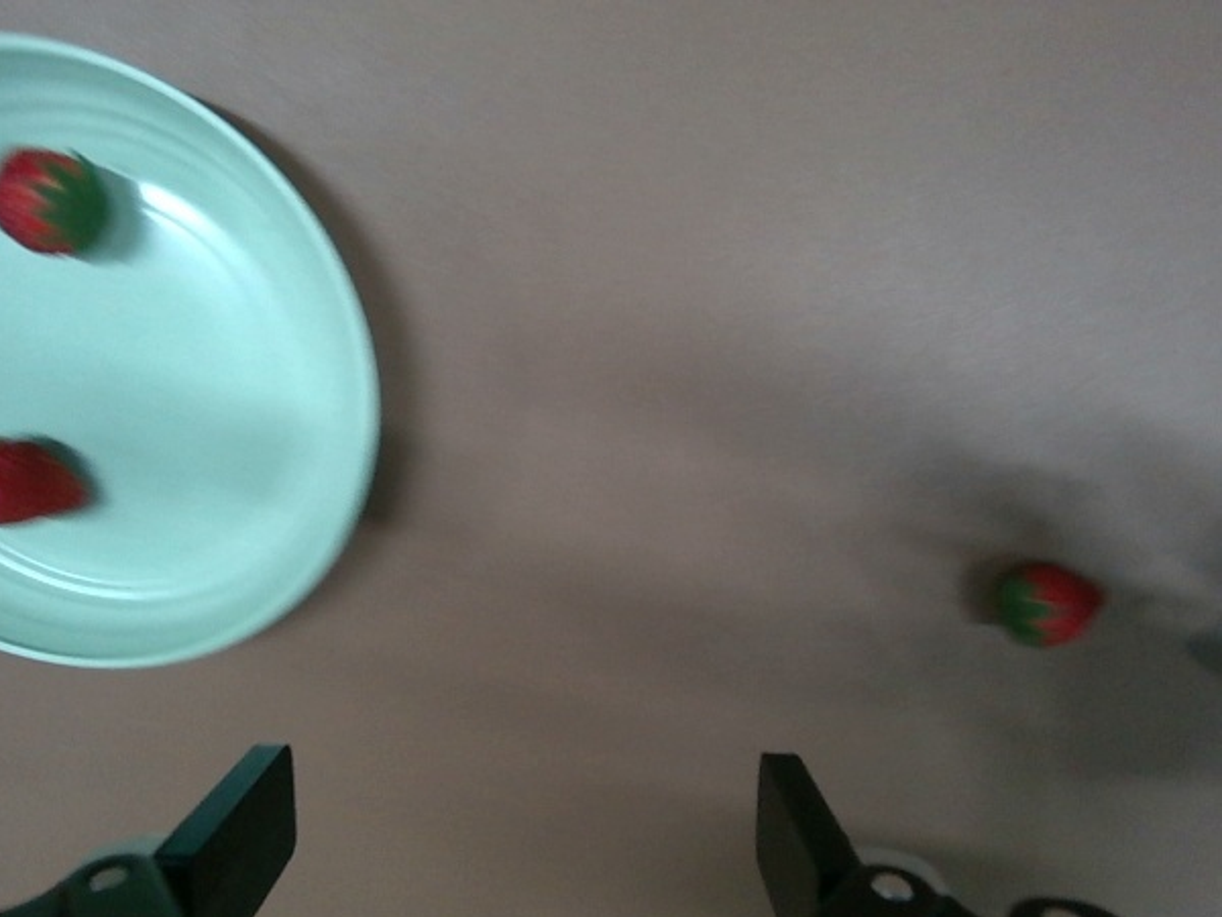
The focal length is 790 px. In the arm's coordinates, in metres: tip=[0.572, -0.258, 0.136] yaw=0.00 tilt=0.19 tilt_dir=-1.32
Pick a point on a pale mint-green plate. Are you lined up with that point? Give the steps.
Pale mint-green plate: pixel (227, 386)
Going straight down, the gripper lands at: (530, 561)
Gap right in the image ≈ -0.102 m
Gap up in the image ≈ 0.070 m
Image right, in the arm's axes = (cos(yaw), sin(yaw)) = (cos(0.00), sin(0.00)) = (1.000, 0.000)
Image up, in the arm's axes = (-sin(yaw), cos(yaw)) = (0.000, 1.000)
Move = gap right × image right + gap up × image up = -0.102 × (1.000, 0.000) + 0.070 × (0.000, 1.000) = (-0.102, 0.070) m
Target = tip + move = (0.572, -0.258) + (-0.102, 0.070) = (0.470, -0.188) m
Distance to move = √((-0.102)² + 0.070²) = 0.124 m
Lined up (within 0.02 m)? 0.124 ≥ 0.02, so no
